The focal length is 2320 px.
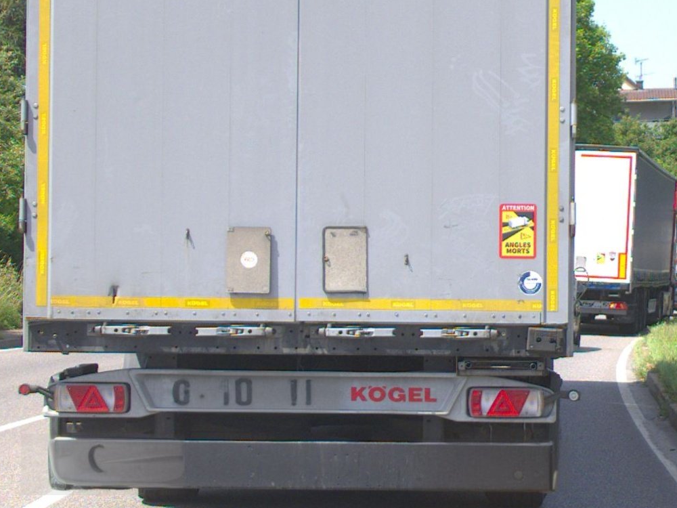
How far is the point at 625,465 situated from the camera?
1628cm

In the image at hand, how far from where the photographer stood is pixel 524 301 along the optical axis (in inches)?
413

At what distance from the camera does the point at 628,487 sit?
582 inches

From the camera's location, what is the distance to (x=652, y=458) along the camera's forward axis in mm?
16931

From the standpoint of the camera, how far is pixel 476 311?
1048 centimetres

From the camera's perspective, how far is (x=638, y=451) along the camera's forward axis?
17.5m

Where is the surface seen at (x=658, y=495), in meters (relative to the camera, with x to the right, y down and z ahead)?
(1.98, 1.48, 14.30)

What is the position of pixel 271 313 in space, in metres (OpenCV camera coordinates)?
(-0.30, 0.27, 10.61)

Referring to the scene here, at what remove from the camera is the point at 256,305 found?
10615 mm

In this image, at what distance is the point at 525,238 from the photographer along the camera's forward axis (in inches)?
414

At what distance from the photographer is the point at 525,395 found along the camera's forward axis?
1064cm
